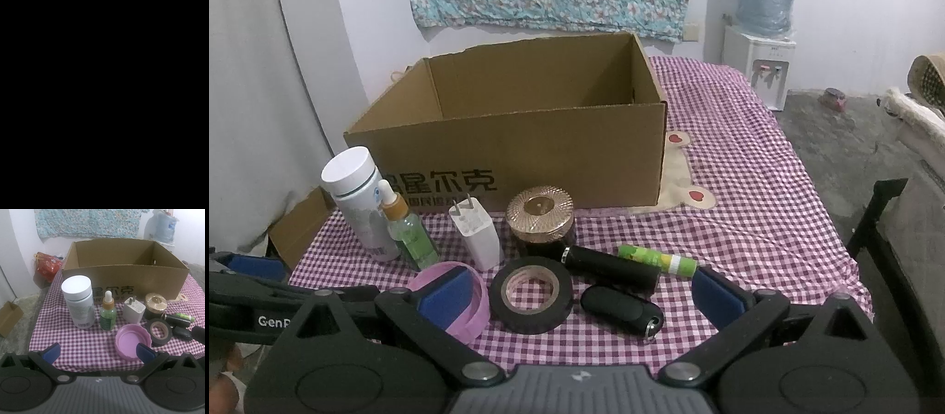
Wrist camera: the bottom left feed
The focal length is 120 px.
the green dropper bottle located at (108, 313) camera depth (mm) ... 230
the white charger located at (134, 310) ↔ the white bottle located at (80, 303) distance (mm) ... 115
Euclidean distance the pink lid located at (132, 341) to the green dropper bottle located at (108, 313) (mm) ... 84
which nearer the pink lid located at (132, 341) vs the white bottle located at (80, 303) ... white bottle
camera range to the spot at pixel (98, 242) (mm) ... 372
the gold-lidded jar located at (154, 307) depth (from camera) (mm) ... 258
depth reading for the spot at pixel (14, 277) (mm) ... 864
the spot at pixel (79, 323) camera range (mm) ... 260
